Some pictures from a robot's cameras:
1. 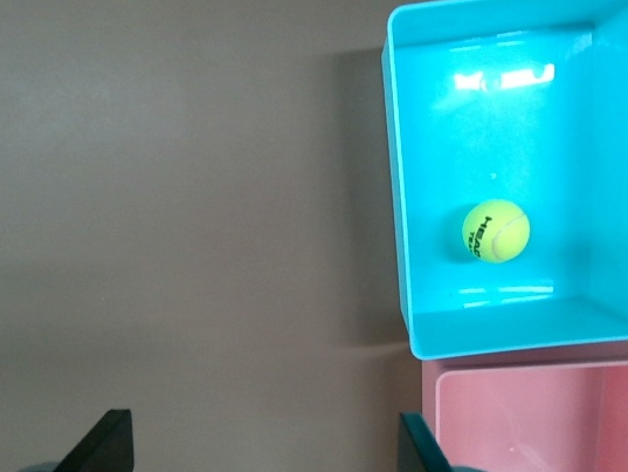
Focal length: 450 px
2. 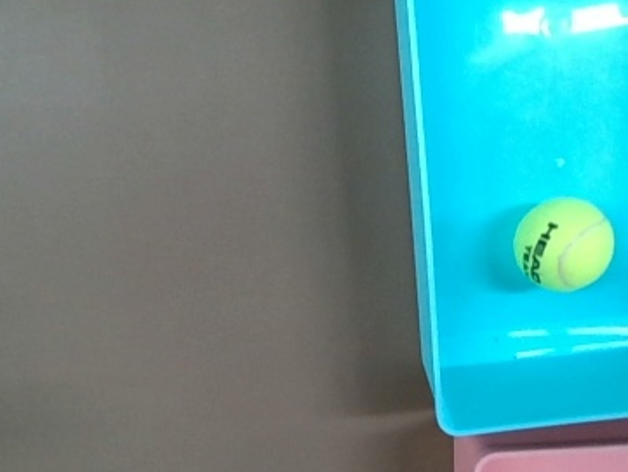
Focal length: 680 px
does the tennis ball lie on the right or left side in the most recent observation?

right

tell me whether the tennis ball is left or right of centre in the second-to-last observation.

right

